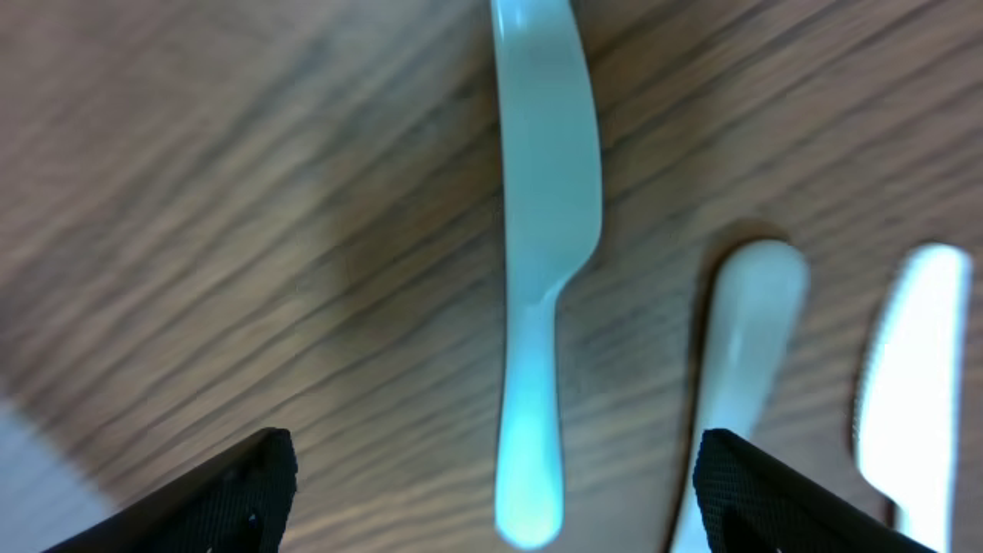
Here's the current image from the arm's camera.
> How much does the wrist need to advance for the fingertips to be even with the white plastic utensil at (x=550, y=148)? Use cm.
Roughly 4.2 centimetres.
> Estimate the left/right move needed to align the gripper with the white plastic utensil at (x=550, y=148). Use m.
Approximately 0.014 metres right.
